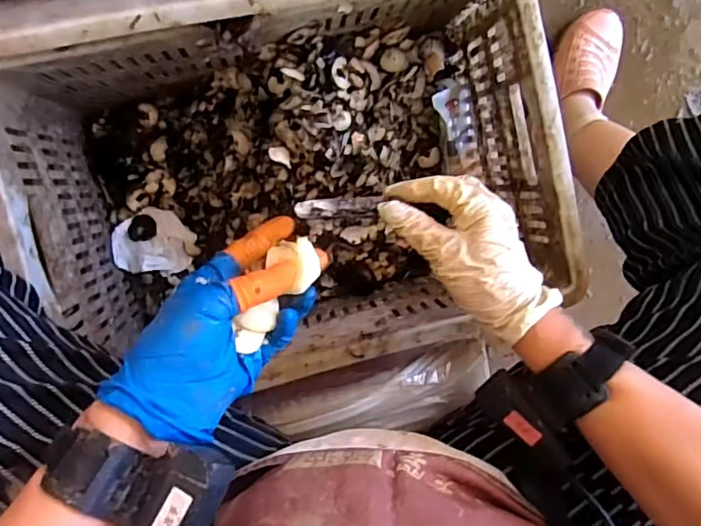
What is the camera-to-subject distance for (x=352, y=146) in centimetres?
56.3

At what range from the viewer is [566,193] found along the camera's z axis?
492 mm

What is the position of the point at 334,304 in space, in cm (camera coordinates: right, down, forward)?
(-1.7, 4.5, 63.3)

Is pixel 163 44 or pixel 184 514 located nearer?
pixel 184 514

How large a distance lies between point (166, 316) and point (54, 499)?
10.3 centimetres

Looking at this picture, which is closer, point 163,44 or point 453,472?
point 453,472

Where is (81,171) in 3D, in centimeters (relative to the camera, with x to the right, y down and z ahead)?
(-29.1, -10.0, 61.6)

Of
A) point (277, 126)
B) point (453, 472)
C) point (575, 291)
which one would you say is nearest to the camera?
point (453, 472)

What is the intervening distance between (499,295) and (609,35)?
543mm

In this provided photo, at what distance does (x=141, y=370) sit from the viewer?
1.029 feet

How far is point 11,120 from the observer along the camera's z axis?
1.578ft

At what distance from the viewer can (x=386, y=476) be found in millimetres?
351

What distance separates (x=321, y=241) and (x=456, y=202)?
0.277 m

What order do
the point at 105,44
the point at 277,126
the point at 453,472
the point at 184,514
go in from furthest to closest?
1. the point at 277,126
2. the point at 105,44
3. the point at 453,472
4. the point at 184,514

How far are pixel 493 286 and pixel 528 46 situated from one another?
236 millimetres

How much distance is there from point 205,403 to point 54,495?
0.083m

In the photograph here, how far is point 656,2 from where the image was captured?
2.471 feet

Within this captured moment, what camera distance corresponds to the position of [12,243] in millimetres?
446

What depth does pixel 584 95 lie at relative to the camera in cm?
67.0

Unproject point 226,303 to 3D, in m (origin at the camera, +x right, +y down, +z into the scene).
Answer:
(-0.071, 0.023, 0.330)

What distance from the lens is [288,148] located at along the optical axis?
559 millimetres

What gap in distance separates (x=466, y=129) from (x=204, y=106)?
0.963ft

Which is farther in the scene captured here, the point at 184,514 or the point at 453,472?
the point at 453,472
